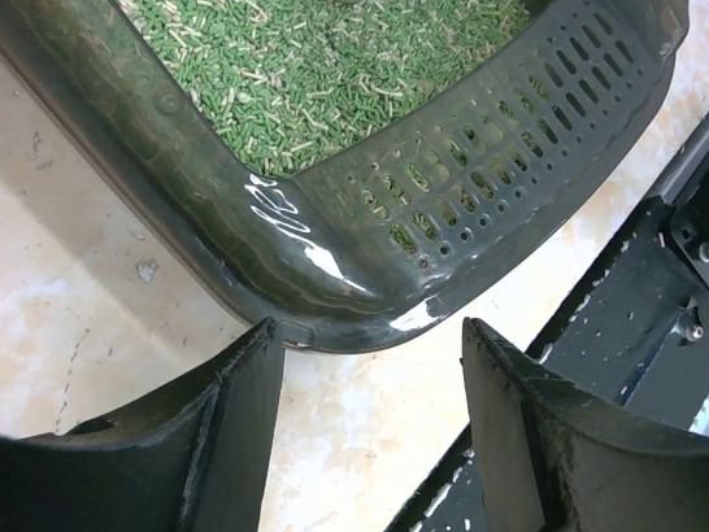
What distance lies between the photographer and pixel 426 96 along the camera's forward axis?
234 mm

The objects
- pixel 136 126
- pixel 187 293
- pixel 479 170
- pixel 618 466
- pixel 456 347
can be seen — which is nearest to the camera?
pixel 618 466

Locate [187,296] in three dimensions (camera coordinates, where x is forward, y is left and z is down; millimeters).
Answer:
(220, 72, 13)

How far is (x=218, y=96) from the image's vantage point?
193 millimetres

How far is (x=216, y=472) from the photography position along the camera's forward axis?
0.286ft

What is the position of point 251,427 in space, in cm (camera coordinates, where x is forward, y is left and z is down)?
(11.0, 2.2, 3.5)

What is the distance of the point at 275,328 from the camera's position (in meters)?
0.142

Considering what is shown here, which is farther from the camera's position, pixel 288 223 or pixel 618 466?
pixel 288 223

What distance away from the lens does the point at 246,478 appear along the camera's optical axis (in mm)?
106

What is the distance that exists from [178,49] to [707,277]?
337 millimetres

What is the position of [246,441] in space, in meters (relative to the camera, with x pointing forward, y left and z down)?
(0.107, 0.023, 0.037)

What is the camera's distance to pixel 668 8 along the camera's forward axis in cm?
22.1

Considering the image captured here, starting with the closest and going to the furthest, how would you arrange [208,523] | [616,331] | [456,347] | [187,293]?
[208,523] < [187,293] < [456,347] < [616,331]

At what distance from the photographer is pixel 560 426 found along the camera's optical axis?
73mm

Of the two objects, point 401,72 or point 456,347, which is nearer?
point 401,72

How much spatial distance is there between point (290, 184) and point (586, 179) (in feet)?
0.420

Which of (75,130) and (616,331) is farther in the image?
(616,331)

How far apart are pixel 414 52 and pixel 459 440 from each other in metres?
0.196

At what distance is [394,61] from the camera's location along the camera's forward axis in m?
0.236

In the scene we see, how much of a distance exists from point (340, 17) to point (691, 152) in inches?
10.39

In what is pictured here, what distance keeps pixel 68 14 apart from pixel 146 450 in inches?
5.05

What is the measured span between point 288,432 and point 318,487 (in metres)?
0.029

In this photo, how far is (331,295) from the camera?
16.1 cm
